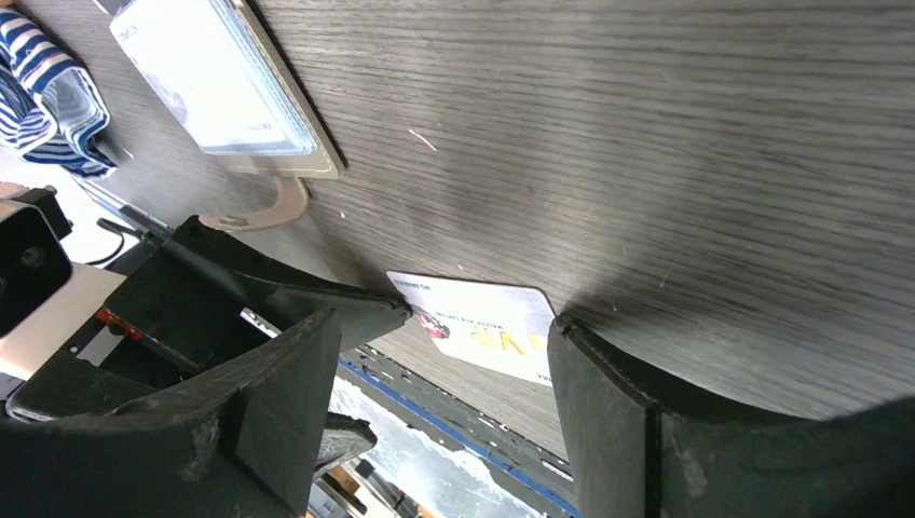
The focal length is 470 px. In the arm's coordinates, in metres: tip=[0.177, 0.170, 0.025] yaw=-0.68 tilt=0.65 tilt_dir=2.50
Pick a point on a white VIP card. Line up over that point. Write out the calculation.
White VIP card: pixel (485, 321)
Where the gripper would land: (480, 278)
Error right in the image: about 0.003 m
Error up in the image: about -0.026 m
Image right, in the arm's axes = (cos(yaw), sin(yaw)) = (cos(-0.68), sin(-0.68)) = (0.778, -0.629)
Image up, in the arm's axes = (-sin(yaw), cos(yaw)) = (0.629, 0.778)
Move = error right * image right + error up * image up = 0.003 * (0.778, -0.629) + (-0.026) * (0.629, 0.778) = (-0.014, -0.022) m
New position = tip + move = (0.177, 0.170) + (-0.014, -0.022) = (0.163, 0.148) m
Distance to move = sqrt((-0.014)^2 + (-0.022)^2) = 0.026 m
Lined up before the move (within 0.02 m)? 0.026 >= 0.02, so no
